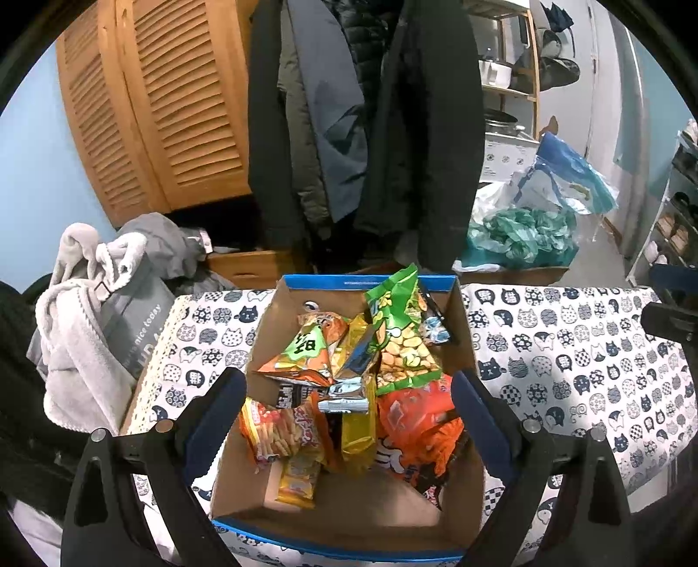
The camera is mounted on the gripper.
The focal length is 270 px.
Q1. Looking at this photo, what's the depth of the yellow packet at (357, 431)?
A: 103 mm
B: 825 mm
C: 412 mm
D: 206 mm
A1. D

Q2. I need to know which of the orange-green packet at (307, 348) and the orange bag at (419, 419) is farther from the camera.
A: the orange bag
B: the orange-green packet
A2. B

Q3. Please tell me whether the blue-rimmed cardboard box at (465, 339) or the point at (548, 298) is farther from the camera.
A: the point at (548, 298)
B: the blue-rimmed cardboard box at (465, 339)
A3. A

Q4. Which is the far one, the point at (256, 473) or the point at (182, 200)?
A: the point at (256, 473)
B: the point at (182, 200)
A4. B

Q5. How far away does the point at (224, 155) sit from the point where this was shot?
A: 581 mm
B: 175 mm
C: 319 mm
A5. A

Q6. Let me know the depth of the point at (122, 239).
A: 409 mm
B: 781 mm
C: 215 mm
D: 113 mm
A6. A

Q7. Work out how far the point at (518, 428) is from the camera's viewpoint.
A: 45 mm
B: 65 mm
C: 31 mm
A7. B

